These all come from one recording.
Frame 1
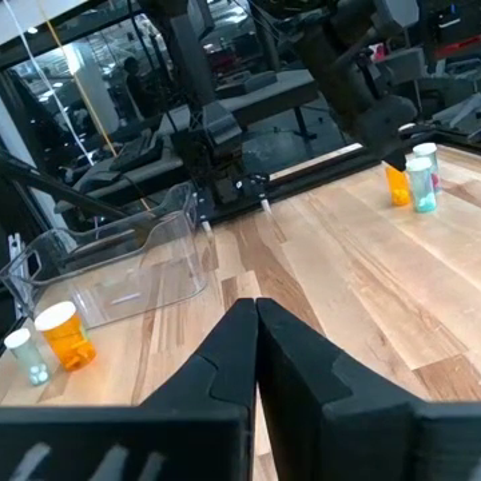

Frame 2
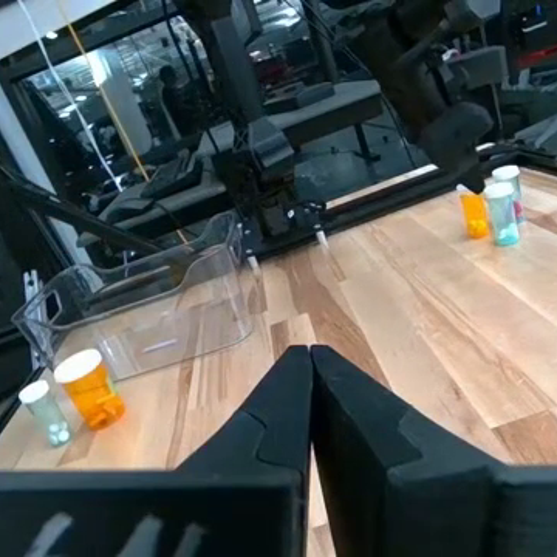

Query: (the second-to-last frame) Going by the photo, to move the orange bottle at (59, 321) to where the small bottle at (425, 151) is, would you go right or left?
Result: right
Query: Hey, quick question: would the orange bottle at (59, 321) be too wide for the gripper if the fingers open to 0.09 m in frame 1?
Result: no
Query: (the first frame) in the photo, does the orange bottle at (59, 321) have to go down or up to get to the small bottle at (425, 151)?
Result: up
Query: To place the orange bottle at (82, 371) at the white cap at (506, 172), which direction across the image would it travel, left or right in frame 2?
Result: right
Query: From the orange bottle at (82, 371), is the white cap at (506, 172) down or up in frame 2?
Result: up
